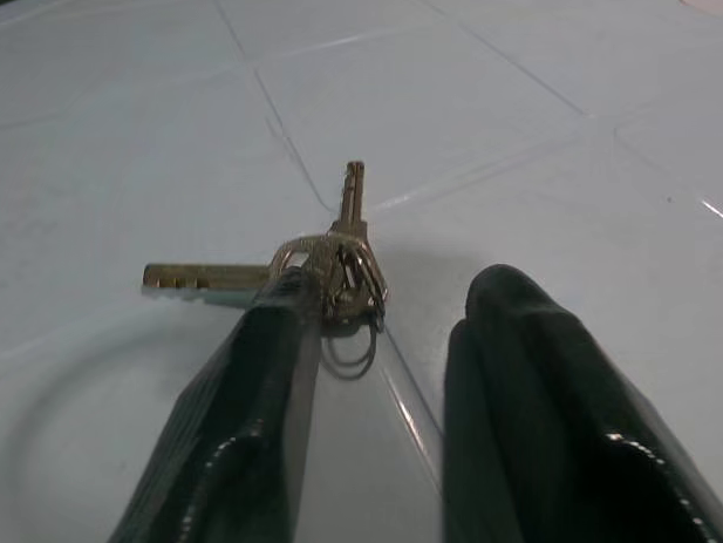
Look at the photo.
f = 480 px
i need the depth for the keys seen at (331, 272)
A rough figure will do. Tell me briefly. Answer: Approximately 0.12 m.
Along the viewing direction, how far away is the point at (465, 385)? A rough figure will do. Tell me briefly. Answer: Looks like 0.10 m.
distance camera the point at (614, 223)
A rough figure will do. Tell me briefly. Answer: Roughly 0.14 m from the viewpoint.
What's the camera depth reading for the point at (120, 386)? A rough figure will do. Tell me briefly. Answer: That's 0.10 m.
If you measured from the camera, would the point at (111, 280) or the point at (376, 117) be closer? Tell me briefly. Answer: The point at (111, 280) is closer.
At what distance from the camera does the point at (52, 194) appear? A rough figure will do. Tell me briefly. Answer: Roughly 0.14 m.
